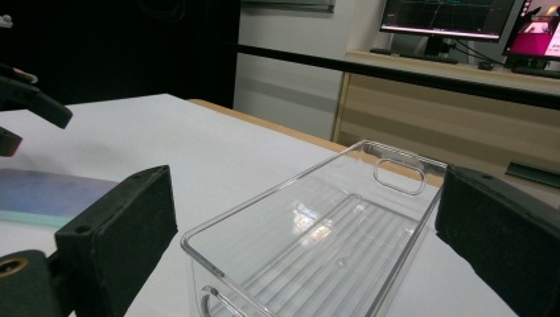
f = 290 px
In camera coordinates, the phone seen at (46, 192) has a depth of 0.295 meters.
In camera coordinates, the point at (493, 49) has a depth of 1.555 meters.
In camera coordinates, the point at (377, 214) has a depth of 0.321 meters.
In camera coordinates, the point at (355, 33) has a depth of 1.461 meters.
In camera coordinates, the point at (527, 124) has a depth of 1.121 meters.
